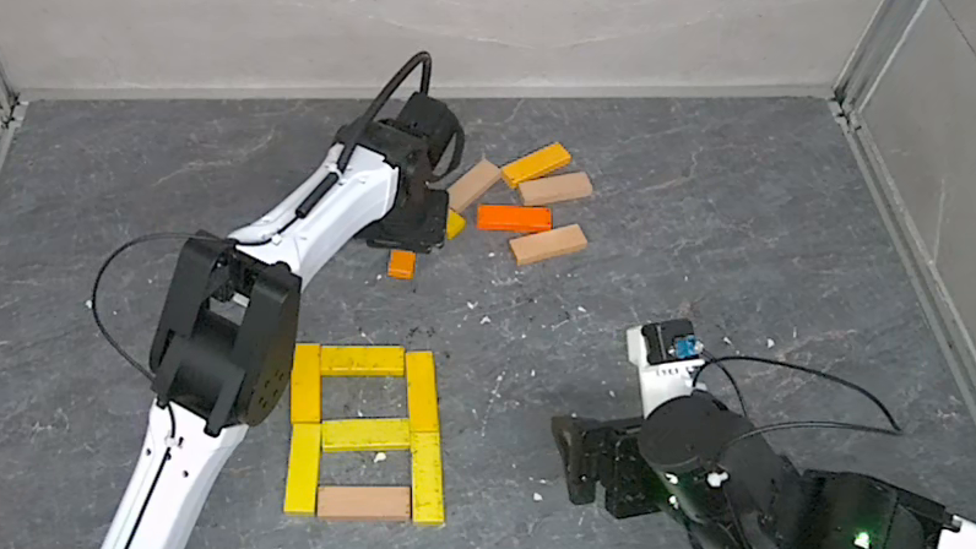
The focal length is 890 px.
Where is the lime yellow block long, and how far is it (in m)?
(373, 434), 0.912 m
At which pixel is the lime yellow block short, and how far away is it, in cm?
(421, 367), 96.0 cm
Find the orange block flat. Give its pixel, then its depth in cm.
(486, 217), 109.0 cm
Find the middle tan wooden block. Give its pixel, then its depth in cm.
(559, 186), 112.2 cm
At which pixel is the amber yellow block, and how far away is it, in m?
(547, 158), 1.154 m
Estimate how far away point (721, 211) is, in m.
1.111
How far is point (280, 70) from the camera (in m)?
1.250
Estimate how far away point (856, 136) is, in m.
1.253
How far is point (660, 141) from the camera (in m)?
1.182
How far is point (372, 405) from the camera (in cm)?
94.4
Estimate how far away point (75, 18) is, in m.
1.166
